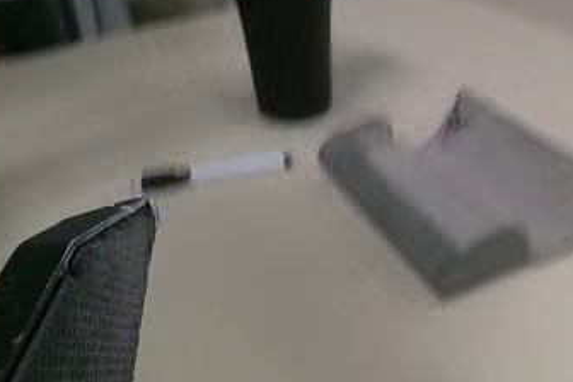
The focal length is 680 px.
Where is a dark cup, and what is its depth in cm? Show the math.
Location: (282, 84)
Edges: (246, 39), (329, 39)
Size in the image = 329 - 246 = 83 px
Actual size ~ 6.4 cm
Distance = focal length * actual size / size in the image = 680 * 6.4 / 83 = 52.4 cm
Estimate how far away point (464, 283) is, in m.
0.344
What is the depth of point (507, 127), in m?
0.447
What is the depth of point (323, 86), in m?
0.531
